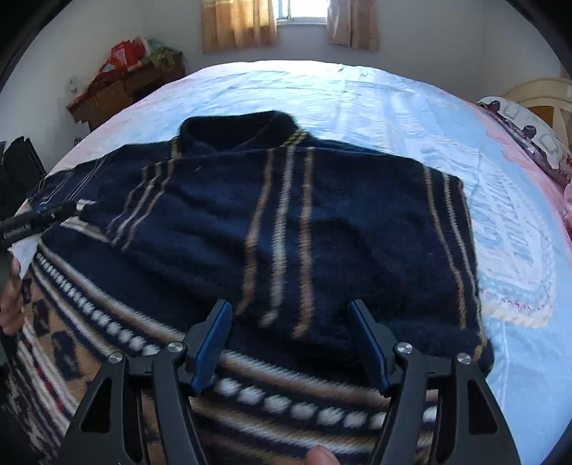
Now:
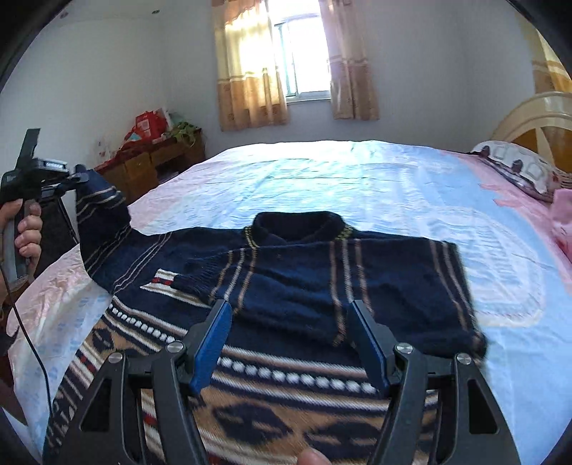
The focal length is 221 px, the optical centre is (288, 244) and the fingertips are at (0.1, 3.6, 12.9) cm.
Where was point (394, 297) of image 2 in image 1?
[354, 244]
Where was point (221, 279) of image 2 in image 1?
[127, 204]
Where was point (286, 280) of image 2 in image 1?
[194, 202]
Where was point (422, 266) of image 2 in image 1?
[407, 200]
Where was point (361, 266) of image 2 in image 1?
[309, 187]
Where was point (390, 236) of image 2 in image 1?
[364, 150]
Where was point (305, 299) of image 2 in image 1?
[210, 231]
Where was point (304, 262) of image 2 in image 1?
[227, 177]
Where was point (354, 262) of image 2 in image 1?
[300, 180]
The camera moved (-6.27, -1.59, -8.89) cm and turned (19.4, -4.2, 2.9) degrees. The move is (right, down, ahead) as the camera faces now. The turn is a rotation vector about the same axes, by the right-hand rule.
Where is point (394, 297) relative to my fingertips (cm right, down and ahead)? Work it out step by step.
In image 1: (354, 244)
Lens distortion: too large to triangulate
Depth by eye ≈ 21.5 cm
Right of the camera ≈ 11.6 cm
Down from the camera ≈ 5.7 cm
Offset = (right, down, depth) - fingertips = (11.6, 5.7, 21.5) - (0.1, 3.6, 12.9) = (11.5, 2.1, 8.6) cm
Would closing now pinch that exact spot? no
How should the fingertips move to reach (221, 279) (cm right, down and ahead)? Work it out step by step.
In image 1: (127, 204)
Lens distortion: too large to triangulate
Depth by eye ≈ 27.0 cm
Right of the camera ≈ -8.5 cm
Down from the camera ≈ 4.5 cm
Offset = (right, down, depth) - fingertips = (-8.5, 4.5, 27.0) - (0.1, 3.6, 12.9) = (-8.6, 0.9, 14.1) cm
Would closing now pinch that exact spot? no
